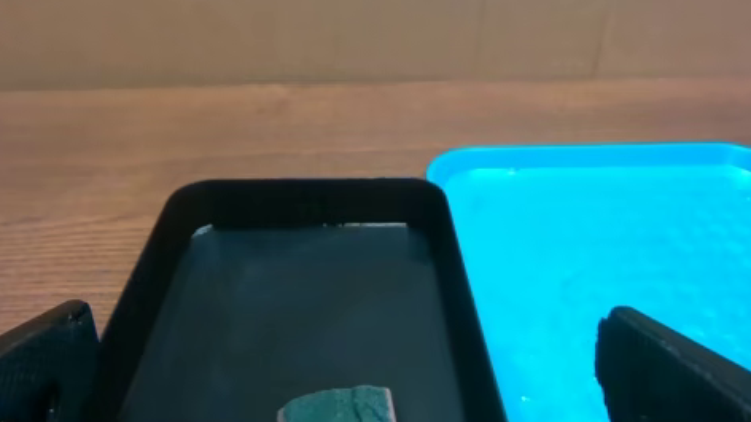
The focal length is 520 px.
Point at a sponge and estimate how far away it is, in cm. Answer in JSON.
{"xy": [352, 408], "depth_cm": 22.8}
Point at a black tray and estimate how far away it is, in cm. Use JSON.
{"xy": [295, 296], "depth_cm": 31.6}
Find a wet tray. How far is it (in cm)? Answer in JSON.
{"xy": [691, 231], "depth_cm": 36.7}
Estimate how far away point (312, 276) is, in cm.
33.1
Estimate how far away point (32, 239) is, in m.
0.371
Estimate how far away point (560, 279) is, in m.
0.328
